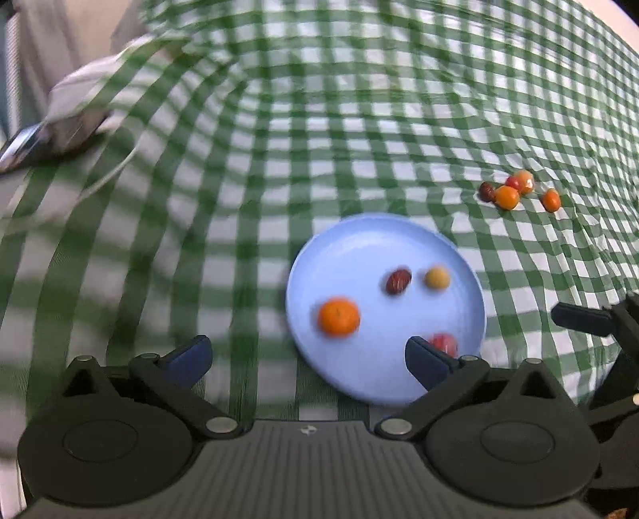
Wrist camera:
camera to the spot at pixel column 135, row 159 distance pls
Answer:
24.9 cm
Estimate the camera's range to the spot at pixel column 357, row 85.
Answer:
48.1 cm
The spot at pixel column 475, row 70 is how far from the spot at pixel column 354, row 119?
Answer:
31.7 cm
